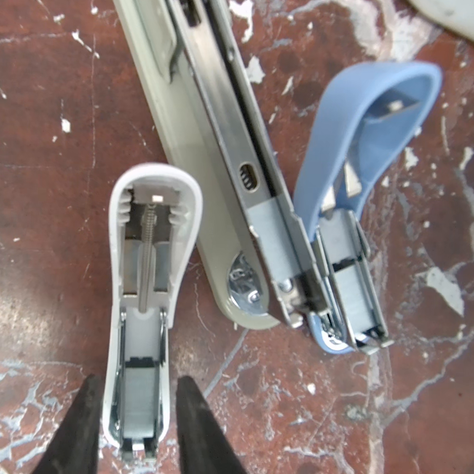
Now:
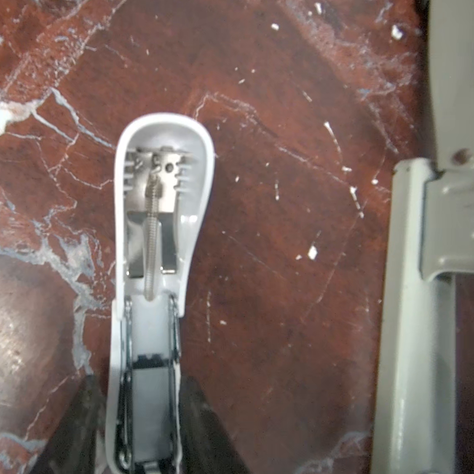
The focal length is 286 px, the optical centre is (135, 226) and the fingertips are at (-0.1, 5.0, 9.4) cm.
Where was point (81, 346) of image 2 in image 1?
out of view
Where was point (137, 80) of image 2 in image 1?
out of view
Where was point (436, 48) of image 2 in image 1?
out of view
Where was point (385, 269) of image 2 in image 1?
[144, 93]
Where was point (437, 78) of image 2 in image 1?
out of view
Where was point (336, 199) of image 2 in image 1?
[63, 57]
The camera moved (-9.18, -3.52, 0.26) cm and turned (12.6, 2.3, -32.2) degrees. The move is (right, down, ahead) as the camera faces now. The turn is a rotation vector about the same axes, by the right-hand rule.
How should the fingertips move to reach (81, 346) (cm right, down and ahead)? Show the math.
Match in image 1: out of view, so can't triangulate
Depth by eye ≈ 10.6 cm
Right of the camera ≈ -2.0 cm
Down from the camera ≈ 4.2 cm
Offset = (right, down, depth) − fingertips = (-2.0, 4.2, 10.6) − (-0.1, 5.0, 9.4) = (-1.9, -0.8, 1.2) cm
Between the fingers? maybe
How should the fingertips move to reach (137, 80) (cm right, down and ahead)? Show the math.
Match in image 1: out of view, so can't triangulate
Depth by eye ≈ 12.0 cm
Right of the camera ≈ 0.1 cm
Down from the camera ≈ -5.8 cm
Offset = (right, down, depth) − fingertips = (0.1, -5.8, 12.0) − (-0.1, 5.0, 9.4) = (0.2, -10.8, 2.6) cm
Between the fingers? no
